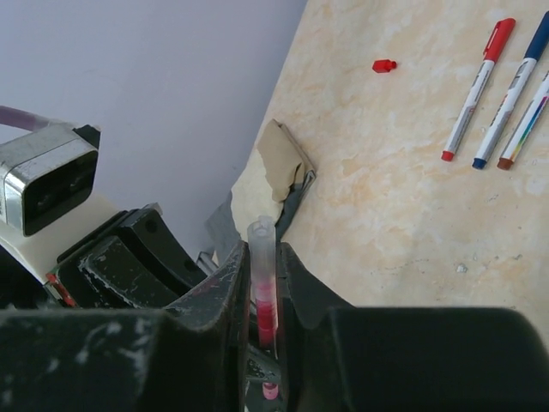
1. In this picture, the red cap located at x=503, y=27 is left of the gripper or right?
right
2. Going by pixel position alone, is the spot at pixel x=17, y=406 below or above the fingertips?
below
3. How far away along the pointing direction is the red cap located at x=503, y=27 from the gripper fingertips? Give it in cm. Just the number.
24.6
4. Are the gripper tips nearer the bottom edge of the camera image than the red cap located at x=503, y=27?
yes
